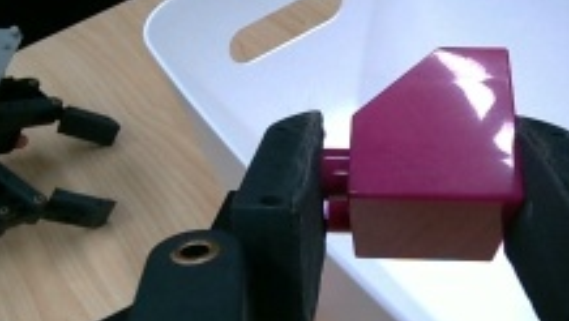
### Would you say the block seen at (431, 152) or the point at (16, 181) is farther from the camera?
the point at (16, 181)

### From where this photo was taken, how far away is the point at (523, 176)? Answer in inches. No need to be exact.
about 4 in

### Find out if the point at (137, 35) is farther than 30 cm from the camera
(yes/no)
yes

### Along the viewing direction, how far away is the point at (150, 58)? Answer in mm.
about 538 mm

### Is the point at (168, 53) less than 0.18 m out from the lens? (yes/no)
no

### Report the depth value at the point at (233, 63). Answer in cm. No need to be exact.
about 35 cm

